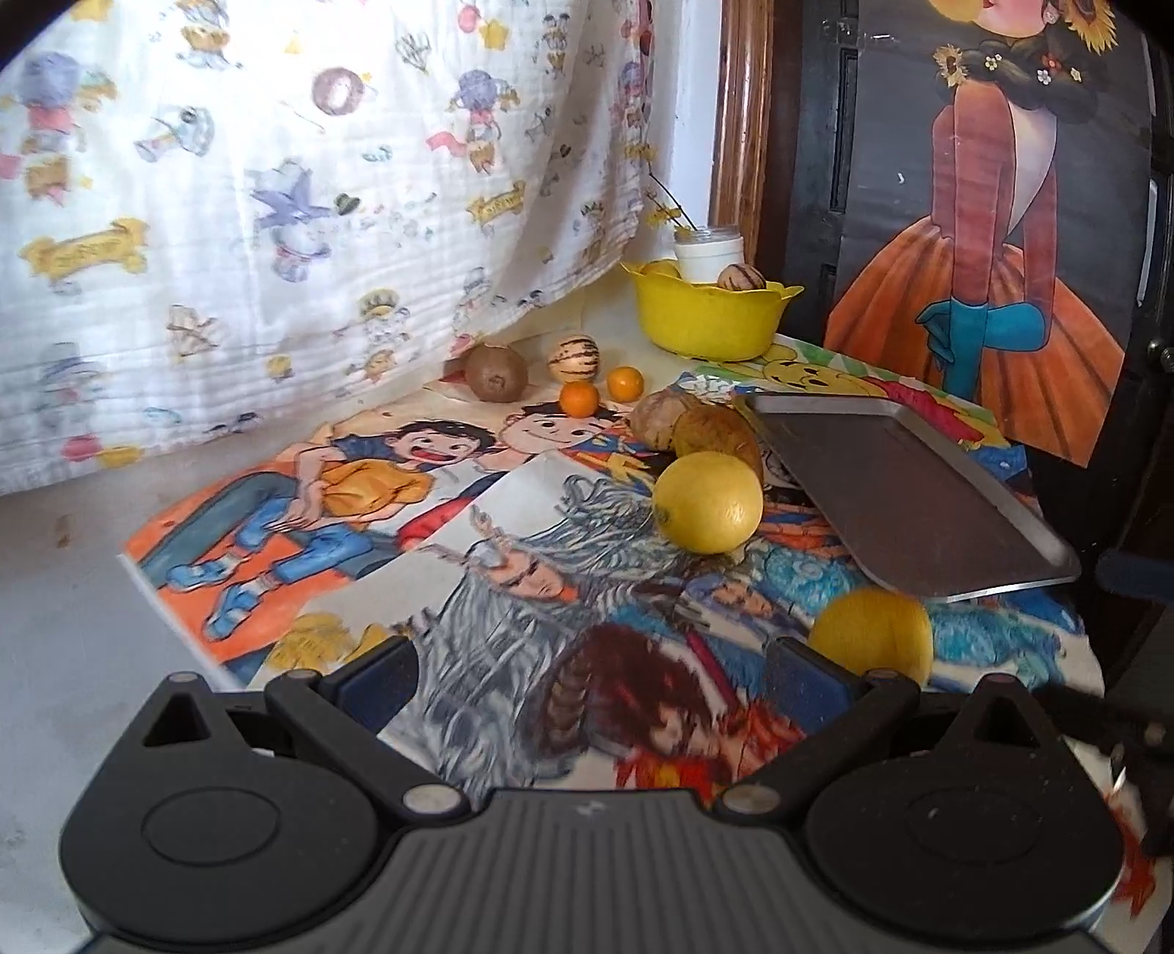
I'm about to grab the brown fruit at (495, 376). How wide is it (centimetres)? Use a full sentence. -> The estimated width of the brown fruit at (495, 376) is 5.4 cm.
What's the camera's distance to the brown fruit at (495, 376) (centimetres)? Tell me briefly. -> The depth of the brown fruit at (495, 376) is 43.4 cm.
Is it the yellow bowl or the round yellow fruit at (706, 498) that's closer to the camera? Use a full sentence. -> Checking the yellow bowl against the round yellow fruit at (706, 498), the one with less depth is the round yellow fruit.
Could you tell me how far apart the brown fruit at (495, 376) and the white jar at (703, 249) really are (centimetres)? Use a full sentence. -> The brown fruit at (495, 376) and the white jar at (703, 249) are 29.2 cm apart.
